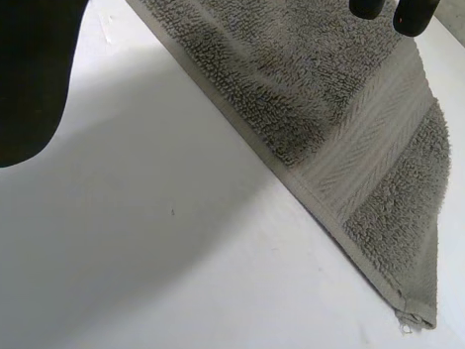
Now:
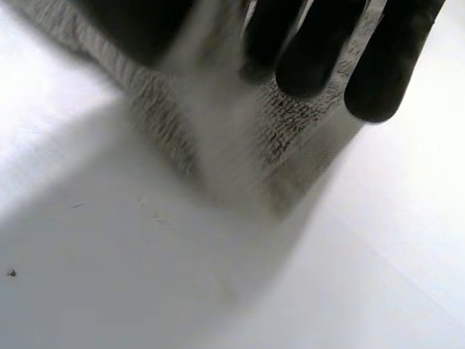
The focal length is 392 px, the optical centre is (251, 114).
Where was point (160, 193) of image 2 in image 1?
[320, 249]
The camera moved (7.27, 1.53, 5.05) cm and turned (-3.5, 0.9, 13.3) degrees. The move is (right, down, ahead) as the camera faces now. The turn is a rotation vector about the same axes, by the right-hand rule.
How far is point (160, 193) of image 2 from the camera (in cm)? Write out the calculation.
Match in image 1: (320, 249)
Lens distortion: small
With the camera's turn undone = (320, 249) rotated by (3.5, -0.9, -13.3) degrees = (338, 204)
Disparity in x = 338 - 160 = 178 px
Pixels from centre = 338 - 251 = 87 px
Depth = (focal length * move right - pixels from centre * move ahead) / disparity = (392 * 7.27 - 87 * 5.05) / 178 = (2849.84 - 439.35) / 178 = 2410.49 / 178 = 13.5 cm
